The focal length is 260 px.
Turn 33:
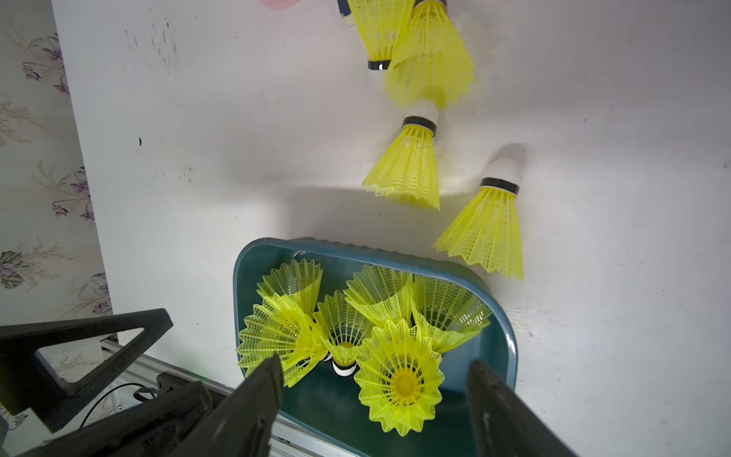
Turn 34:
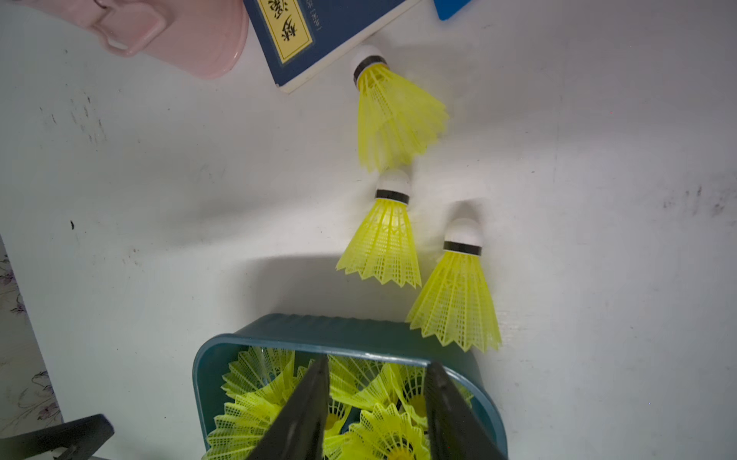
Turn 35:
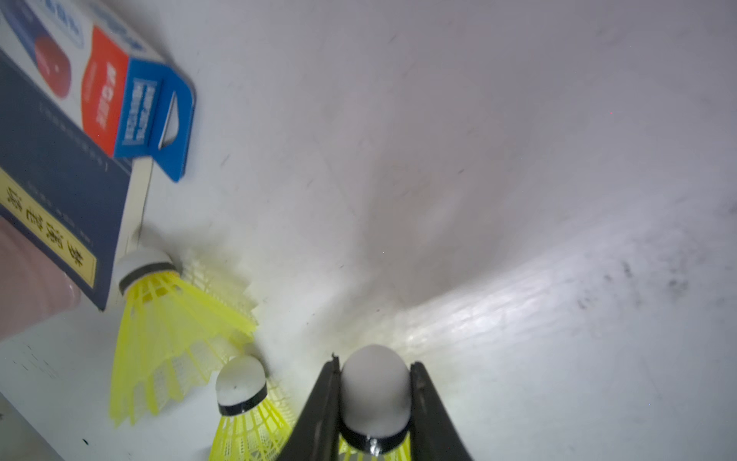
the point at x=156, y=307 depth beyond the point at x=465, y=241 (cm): 4
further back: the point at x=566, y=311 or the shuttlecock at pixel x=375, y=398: point at x=566, y=311
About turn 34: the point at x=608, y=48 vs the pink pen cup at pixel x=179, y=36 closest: point at x=608, y=48
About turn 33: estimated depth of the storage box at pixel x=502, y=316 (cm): 16
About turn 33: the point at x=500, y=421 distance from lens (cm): 7
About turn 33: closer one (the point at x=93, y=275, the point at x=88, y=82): point at x=88, y=82
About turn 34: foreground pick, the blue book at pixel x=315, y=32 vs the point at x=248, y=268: blue book at pixel x=315, y=32
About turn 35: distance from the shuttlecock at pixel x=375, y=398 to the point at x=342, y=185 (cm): 7
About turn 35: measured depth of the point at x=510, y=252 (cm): 9
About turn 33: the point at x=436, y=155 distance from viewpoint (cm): 22
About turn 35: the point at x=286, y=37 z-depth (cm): 9
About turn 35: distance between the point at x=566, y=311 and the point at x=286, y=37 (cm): 14
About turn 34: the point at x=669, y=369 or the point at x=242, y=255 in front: point at x=669, y=369
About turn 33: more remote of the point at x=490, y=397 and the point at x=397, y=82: point at x=397, y=82
